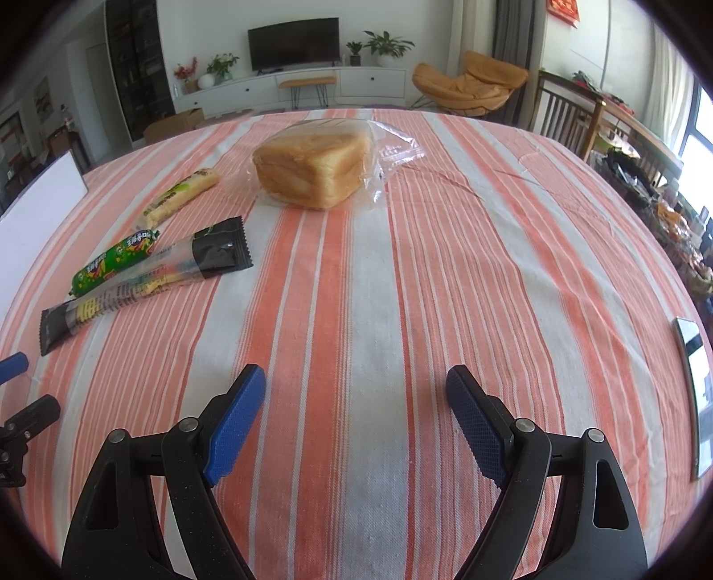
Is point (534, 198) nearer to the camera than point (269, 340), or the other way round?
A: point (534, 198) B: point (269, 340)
B

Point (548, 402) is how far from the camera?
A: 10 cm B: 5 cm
A

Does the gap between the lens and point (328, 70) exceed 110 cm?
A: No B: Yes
B

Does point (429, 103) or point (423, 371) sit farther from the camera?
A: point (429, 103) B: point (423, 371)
A

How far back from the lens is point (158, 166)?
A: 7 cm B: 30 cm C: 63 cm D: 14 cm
B

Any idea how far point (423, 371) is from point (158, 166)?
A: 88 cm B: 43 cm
B

